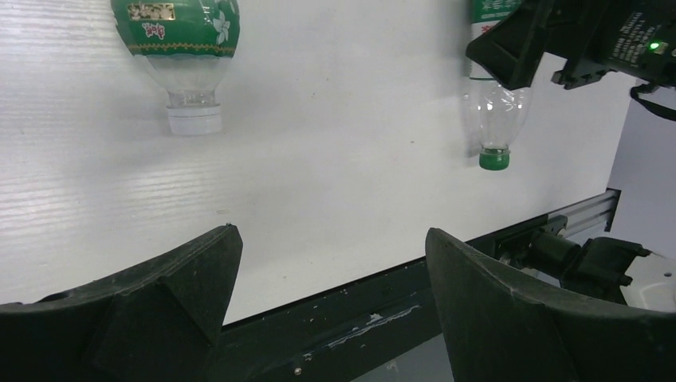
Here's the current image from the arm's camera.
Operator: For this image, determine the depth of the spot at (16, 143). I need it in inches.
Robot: 7.7 in.
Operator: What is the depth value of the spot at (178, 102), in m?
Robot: 0.202 m.
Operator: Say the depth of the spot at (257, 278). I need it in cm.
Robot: 30.9 cm.
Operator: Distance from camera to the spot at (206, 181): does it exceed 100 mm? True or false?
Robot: True.
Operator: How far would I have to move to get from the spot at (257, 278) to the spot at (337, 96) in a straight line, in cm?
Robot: 17.6 cm.
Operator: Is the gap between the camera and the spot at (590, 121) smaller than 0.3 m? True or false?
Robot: False.
